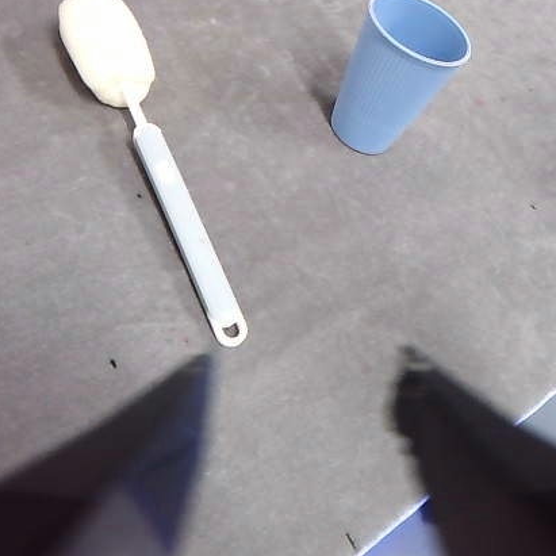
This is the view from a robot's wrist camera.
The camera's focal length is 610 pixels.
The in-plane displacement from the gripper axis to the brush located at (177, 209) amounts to 3 inches to the left and 2 inches down.
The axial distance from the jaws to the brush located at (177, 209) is 10 inches.
